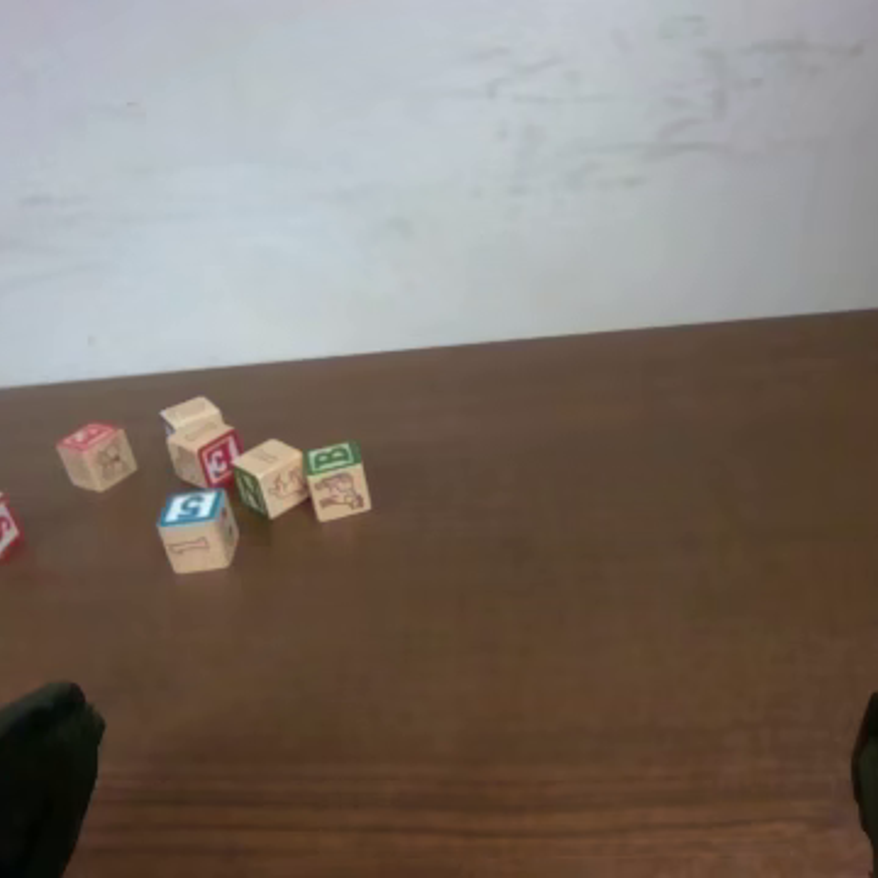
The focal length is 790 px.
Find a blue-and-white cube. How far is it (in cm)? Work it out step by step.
Position in the image: (198, 532)
Opposite edges: (193, 494), (204, 569)
Size in the image = √((204 - 193)² + (569 - 494)²) = 76 px
Actual size ≈ 3.9 cm
Depth = focal length · actual size / size in the image = 790 · 3.9 / 76 = 40.5 cm
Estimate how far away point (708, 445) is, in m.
0.460
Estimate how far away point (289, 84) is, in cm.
53.7
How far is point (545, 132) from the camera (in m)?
0.546
